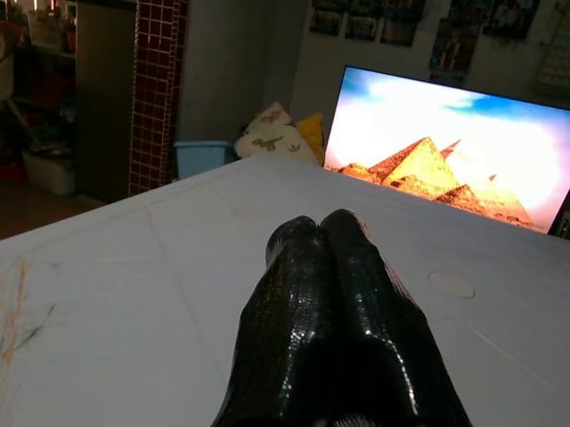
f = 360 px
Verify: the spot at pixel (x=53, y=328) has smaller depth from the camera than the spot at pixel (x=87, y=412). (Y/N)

N

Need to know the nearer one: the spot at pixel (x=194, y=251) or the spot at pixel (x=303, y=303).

the spot at pixel (x=303, y=303)

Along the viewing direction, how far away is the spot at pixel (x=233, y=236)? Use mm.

398 mm

